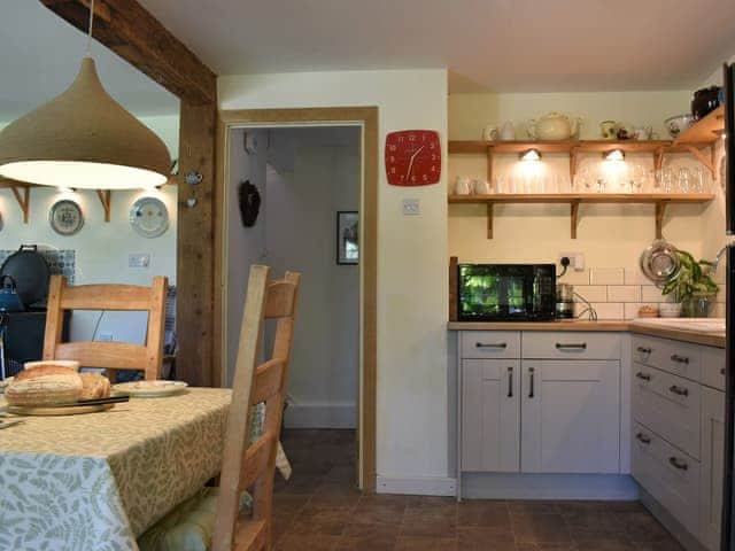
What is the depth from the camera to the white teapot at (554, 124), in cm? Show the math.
Edge pixels: (528, 126), (579, 125)
Actual span across the line of sight ≈ 28.1 cm
Apparent span = √((579 − 528)² + (126 − 125)²) = 51 px
Focal length ≈ 600 px
Depth = focal length × actual span ÷ apparent span = 600 × 28.1 ÷ 51 = 330.6 cm
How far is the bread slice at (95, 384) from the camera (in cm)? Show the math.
Edge pixels: (82, 386), (110, 386)
Actual span across the line of sight ≈ 7.3 cm
Apparent span = 110 − 82 = 28 px
Depth = focal length × actual span ÷ apparent span = 600 × 7.3 ÷ 28 = 156.4 cm
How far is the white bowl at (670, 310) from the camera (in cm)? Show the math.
Edge pixels: (658, 309), (681, 309)
Actual span across the line of sight ≈ 12.6 cm
Apparent span = 681 − 658 = 23 px
Depth = focal length × actual span ÷ apparent span = 600 × 12.6 ÷ 23 = 328.7 cm
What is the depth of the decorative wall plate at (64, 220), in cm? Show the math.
Edge pixels: (66, 199), (66, 236)
Actual span across the line of sight ≈ 27.3 cm
Apparent span = 236 − 199 = 37 px
Depth = focal length × actual span ÷ apparent span = 600 × 27.3 ÷ 37 = 442.7 cm
